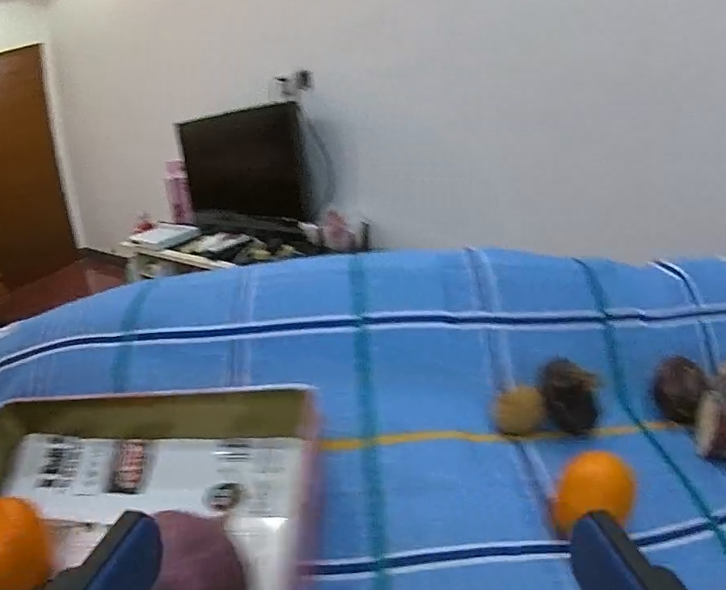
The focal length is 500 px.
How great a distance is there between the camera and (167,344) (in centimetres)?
30.1

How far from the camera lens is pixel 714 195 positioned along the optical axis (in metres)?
0.96

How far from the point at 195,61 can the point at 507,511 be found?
2.40 m

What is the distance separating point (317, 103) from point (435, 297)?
1.57 meters

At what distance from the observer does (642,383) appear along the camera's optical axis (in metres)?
0.27

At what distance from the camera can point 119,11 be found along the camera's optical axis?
2391 millimetres

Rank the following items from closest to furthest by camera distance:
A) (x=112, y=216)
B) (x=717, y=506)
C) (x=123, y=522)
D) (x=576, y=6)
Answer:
(x=123, y=522), (x=717, y=506), (x=576, y=6), (x=112, y=216)

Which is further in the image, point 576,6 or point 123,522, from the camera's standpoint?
point 576,6

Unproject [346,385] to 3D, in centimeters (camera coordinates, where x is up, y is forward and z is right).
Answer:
(-5.2, 28.1, -1.0)

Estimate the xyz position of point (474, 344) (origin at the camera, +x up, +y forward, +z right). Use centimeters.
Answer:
(-2.9, 28.9, 6.7)

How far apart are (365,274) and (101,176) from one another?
3.55 metres

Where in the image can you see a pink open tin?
[290,468]

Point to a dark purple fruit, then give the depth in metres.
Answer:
(200, 577), 0.133 metres

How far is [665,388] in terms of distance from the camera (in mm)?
241

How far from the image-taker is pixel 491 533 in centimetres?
18.5

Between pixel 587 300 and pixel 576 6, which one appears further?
pixel 576 6

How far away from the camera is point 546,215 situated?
4.242ft

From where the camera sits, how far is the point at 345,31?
1514 millimetres

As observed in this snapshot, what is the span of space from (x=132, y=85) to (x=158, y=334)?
2837 mm
